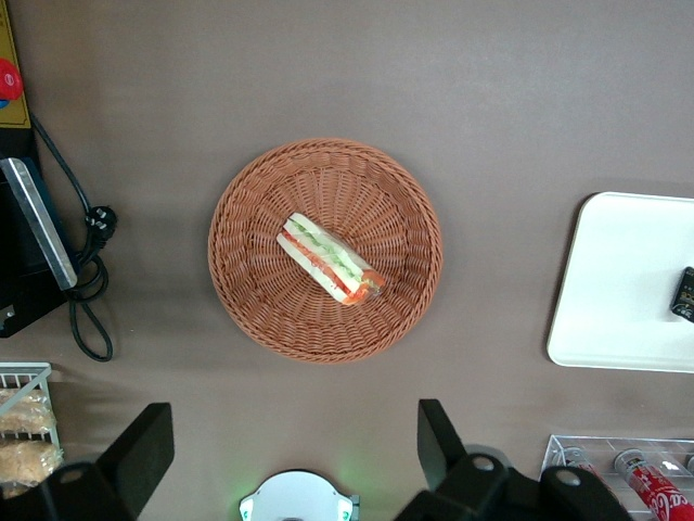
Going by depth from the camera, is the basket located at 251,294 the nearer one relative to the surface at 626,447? yep
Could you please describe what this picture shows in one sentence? A wrapped sandwich sits in a round woven basket on a grey surface, with a white tray, packaged food, red drink containers, a black appliance with a cable and dark gripper parts around the edges.
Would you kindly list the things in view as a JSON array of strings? ["round woven basket", "wrapped sandwich", "white tray", "small black object", "black appliance with a metal handle", "black power cable", "red button on a yellow panel", "white rack with packaged food", "clear bin with red drink containers", "white rounded device", "black gripper fingers"]
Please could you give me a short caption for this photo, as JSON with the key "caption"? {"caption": "A wrapped sandwich in a woven basket, seen from above"}
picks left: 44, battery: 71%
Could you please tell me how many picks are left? There are 44 picks left.
